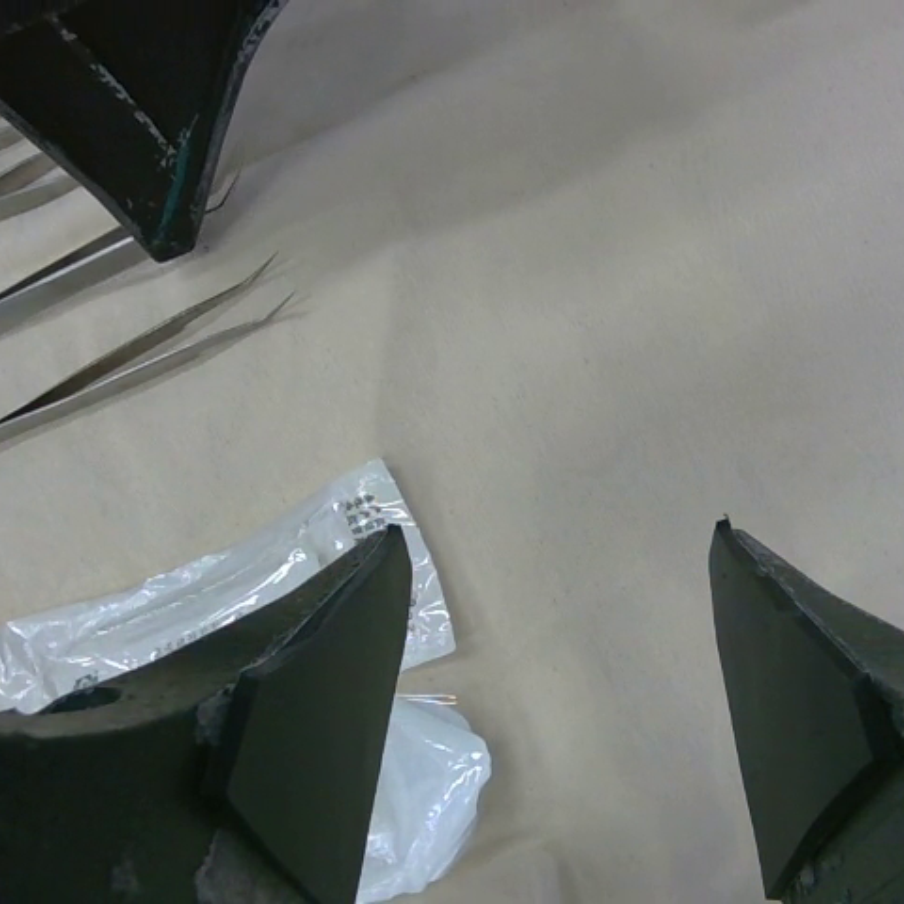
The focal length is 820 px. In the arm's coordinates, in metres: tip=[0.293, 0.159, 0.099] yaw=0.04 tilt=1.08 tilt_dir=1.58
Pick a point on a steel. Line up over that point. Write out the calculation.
Steel: at (8, 196)
Going straight down, the gripper lands at: (545, 570)
Offset right in the image ≈ -0.166 m
Offset up in the image ≈ 0.114 m
Image right, in the arm's axes = (cos(yaw), sin(yaw)) = (cos(0.04), sin(0.04)) = (0.999, 0.040)
Image up, in the arm's axes = (-sin(yaw), cos(yaw)) = (-0.040, 0.999)
Move = offset right · image right + offset up · image up = -0.166 · (0.999, 0.040) + 0.114 · (-0.040, 0.999) = (-0.170, 0.107) m
New position = tip + move = (0.293, 0.159) + (-0.170, 0.107) = (0.123, 0.266) m
Distance to move = √((-0.170)² + 0.107²) = 0.201 m
Lined up before moving (within 0.02 m)? 0.201 ≥ 0.02, so no
